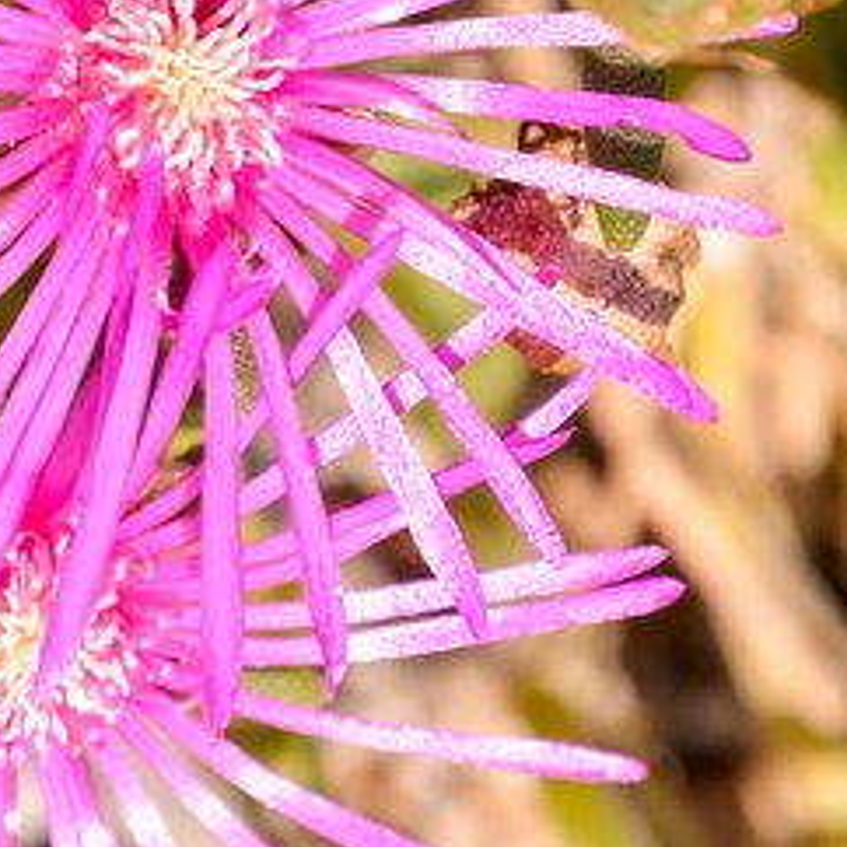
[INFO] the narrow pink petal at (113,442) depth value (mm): 143
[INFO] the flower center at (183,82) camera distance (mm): 149
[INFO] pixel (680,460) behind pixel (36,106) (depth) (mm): 54
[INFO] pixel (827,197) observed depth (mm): 194
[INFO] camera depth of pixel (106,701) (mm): 161
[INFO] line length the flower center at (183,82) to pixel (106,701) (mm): 26
